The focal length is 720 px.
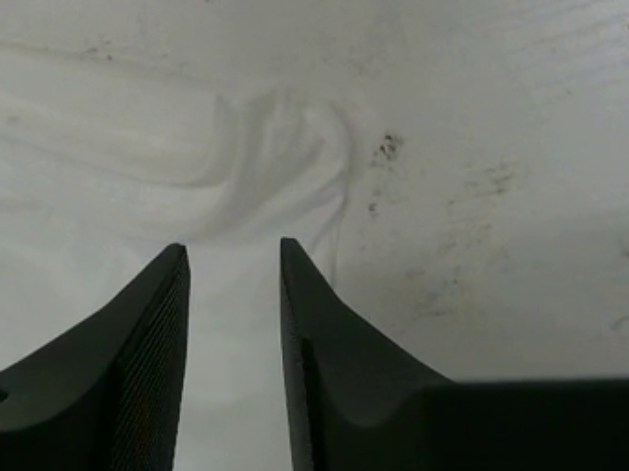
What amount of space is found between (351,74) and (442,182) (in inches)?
1.63

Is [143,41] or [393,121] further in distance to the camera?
[143,41]

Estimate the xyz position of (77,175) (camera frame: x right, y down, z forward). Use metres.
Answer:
(-0.087, -0.022, 0.260)

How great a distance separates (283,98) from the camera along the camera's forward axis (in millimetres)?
221

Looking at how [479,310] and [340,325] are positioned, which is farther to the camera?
[479,310]

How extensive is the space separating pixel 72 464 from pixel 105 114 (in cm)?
20.5

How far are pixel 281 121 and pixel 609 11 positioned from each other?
9.6 centimetres

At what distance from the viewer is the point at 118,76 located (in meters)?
0.247

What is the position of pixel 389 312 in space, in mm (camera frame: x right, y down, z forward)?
(22, 22, 216)

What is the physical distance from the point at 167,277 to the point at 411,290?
104mm

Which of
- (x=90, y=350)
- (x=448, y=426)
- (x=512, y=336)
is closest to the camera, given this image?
(x=448, y=426)

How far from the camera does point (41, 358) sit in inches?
3.52

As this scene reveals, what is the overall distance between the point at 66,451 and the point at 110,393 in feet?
0.057

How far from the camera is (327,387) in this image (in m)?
0.080

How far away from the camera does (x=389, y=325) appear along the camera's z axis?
8.53 inches

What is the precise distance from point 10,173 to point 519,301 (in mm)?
194

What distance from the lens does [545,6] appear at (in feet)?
0.613

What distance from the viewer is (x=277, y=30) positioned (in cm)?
21.9

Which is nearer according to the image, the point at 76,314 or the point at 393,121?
the point at 393,121

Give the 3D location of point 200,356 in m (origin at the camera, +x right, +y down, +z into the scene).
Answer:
(-0.039, 0.040, 0.246)

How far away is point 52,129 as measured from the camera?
0.263 meters

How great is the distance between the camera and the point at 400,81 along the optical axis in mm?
205

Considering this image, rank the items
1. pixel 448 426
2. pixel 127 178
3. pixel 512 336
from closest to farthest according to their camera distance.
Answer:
1. pixel 448 426
2. pixel 512 336
3. pixel 127 178
